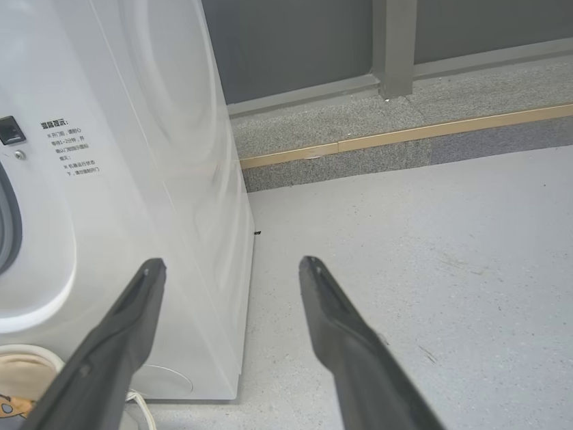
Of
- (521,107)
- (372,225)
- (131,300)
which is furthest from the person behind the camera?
(521,107)

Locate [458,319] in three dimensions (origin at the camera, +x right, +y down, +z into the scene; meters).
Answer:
(0.288, 0.177, 0.614)

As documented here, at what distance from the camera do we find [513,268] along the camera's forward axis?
0.687 m

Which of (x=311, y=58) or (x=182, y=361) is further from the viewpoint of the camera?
(x=311, y=58)

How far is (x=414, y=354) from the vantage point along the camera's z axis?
57.0 cm

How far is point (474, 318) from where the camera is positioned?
61.2cm

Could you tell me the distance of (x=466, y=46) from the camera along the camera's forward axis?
3.720ft

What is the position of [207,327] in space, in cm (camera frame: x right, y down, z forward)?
(-9.9, 14.1, 41.1)

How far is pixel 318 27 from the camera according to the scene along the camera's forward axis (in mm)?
1067

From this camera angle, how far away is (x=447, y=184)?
3.029 feet

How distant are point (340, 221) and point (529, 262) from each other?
369 millimetres

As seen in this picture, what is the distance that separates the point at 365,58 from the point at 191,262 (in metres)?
1.004

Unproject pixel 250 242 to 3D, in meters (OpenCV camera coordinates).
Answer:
(-0.083, 0.063, 0.770)

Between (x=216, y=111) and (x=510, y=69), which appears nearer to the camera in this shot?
(x=216, y=111)

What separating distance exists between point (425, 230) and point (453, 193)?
0.531ft

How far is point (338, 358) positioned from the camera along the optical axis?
0.279 feet

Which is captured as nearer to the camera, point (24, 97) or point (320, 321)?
point (320, 321)

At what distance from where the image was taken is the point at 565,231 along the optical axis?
0.741 meters

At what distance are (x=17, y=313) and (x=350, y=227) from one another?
68.2cm

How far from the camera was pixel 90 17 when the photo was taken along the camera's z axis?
0.229 m

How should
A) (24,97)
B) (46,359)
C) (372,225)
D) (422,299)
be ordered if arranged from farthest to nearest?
(372,225)
(422,299)
(46,359)
(24,97)

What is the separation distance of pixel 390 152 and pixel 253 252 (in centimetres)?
48.2

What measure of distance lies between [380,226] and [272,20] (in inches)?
28.09
